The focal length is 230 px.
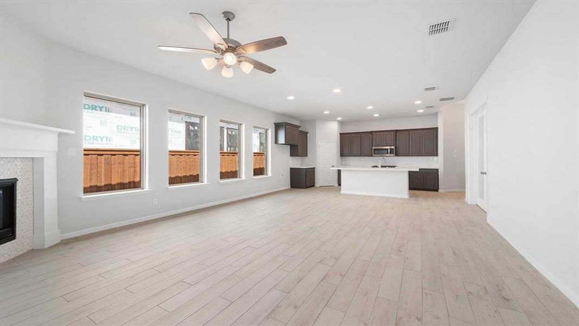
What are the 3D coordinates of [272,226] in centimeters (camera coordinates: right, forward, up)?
(-29, 398, -112)

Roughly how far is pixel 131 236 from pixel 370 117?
8735 millimetres

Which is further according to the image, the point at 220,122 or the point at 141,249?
the point at 220,122

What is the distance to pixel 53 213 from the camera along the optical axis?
10.5 ft

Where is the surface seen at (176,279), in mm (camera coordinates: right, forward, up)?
(-1118, 2256, -1153)

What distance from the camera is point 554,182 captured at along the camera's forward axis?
85.0 inches

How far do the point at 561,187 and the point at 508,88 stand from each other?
1871mm

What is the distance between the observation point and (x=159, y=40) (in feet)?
10.7

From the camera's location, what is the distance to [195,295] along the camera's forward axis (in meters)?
1.99

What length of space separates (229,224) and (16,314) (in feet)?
8.40

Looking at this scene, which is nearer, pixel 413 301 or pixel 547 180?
pixel 413 301

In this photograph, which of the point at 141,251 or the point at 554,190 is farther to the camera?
the point at 141,251

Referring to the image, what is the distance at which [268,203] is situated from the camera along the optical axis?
6.04 metres

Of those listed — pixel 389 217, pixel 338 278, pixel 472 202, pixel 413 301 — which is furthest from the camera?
pixel 472 202

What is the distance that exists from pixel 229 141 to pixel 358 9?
16.1 ft

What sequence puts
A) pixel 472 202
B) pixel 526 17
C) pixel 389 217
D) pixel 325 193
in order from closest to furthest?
pixel 526 17 < pixel 389 217 < pixel 472 202 < pixel 325 193

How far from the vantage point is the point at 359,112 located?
8219 mm

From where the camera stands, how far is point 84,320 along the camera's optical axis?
167 cm

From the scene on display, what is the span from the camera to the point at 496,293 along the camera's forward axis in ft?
6.53

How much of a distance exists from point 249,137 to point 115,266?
4.94m

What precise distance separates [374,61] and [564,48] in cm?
226

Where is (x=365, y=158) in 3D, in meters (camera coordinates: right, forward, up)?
(3.37, 10.10, 0.20)

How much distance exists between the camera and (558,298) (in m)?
1.94
